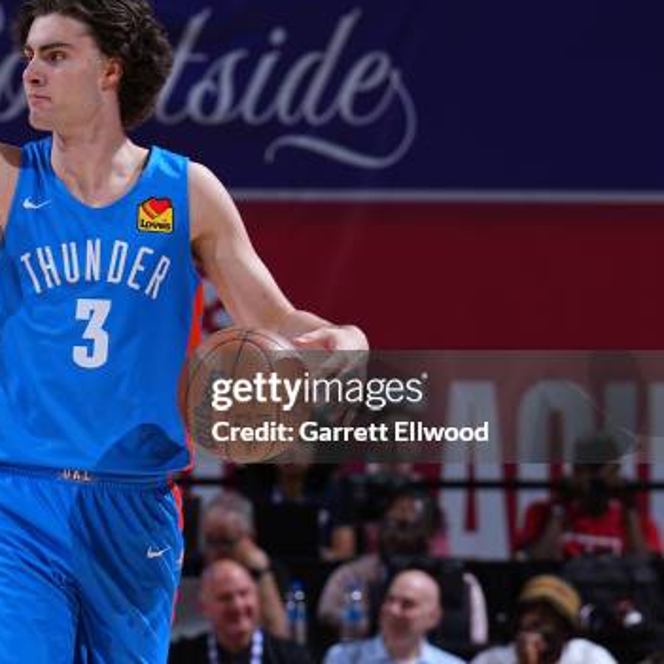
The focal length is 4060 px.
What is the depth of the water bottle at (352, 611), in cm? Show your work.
Edge pixels: (355, 582), (351, 640)
Actual span: about 24.1 cm
Span in the image = sqrt((355 - 351)^2 + (640 - 582)^2) = 58 px
Distance = focal length * actual span / span in the image = 4060 * 24.1 / 58 = 1687.0 cm
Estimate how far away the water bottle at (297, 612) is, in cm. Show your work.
Edge pixels: (294, 580), (299, 643)
Actual span: about 26.5 cm
Span in the image = sqrt((299 - 294)^2 + (643 - 580)^2) = 63 px
Distance = focal length * actual span / span in the image = 4060 * 26.5 / 63 = 1707.8 cm
